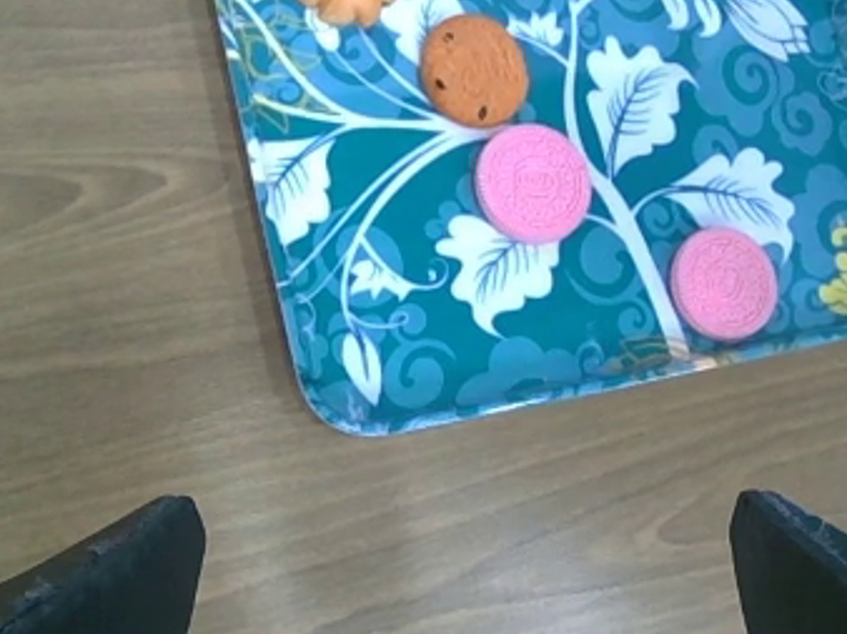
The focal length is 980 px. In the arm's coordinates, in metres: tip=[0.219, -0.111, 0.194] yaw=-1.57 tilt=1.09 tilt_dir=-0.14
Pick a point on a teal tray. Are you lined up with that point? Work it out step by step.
Teal tray: at (417, 407)
Going straight down, the gripper lands at: (319, 555)
Offset right in the picture ≈ 0.031 m
Offset up in the picture ≈ 0.050 m
Picture right, in the arm's axes = (cos(yaw), sin(yaw)) = (cos(-1.57), sin(-1.57)) = (0.001, -1.000)
Picture up, in the arm's axes = (-sin(yaw), cos(yaw)) = (1.000, 0.001)
Move = offset right · picture right + offset up · picture up = 0.031 · (0.001, -1.000) + 0.050 · (1.000, 0.001) = (0.050, -0.031) m
New position = tip + move = (0.219, -0.111) + (0.050, -0.031) = (0.269, -0.142) m
Length of the move = √(0.050² + (-0.031)²) = 0.059 m
Lined up (within 0.02 m)? 0.059 ≥ 0.02, so no
